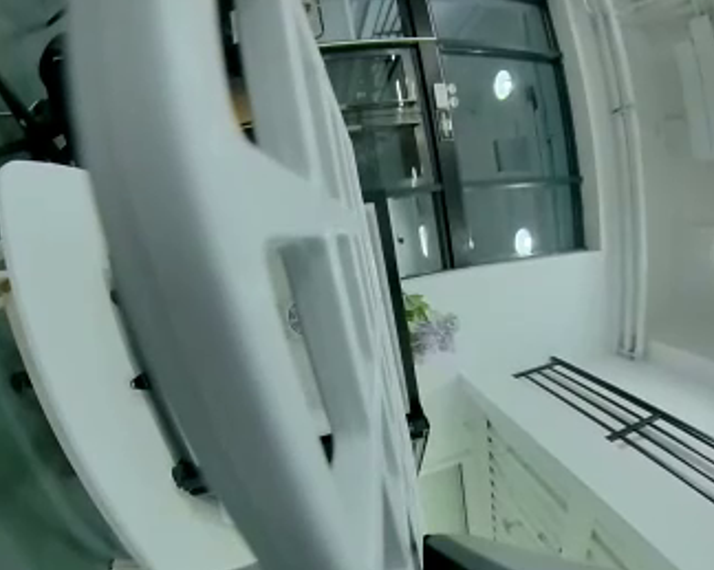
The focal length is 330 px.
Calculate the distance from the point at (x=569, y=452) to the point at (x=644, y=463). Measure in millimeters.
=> 580mm
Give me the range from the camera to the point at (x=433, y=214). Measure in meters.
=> Looks like 3.290m.
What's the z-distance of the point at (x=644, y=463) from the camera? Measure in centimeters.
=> Looks like 153.1cm.
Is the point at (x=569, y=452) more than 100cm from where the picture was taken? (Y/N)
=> Y
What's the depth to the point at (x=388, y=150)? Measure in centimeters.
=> The depth is 315.4cm.
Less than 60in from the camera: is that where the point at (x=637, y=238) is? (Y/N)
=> N
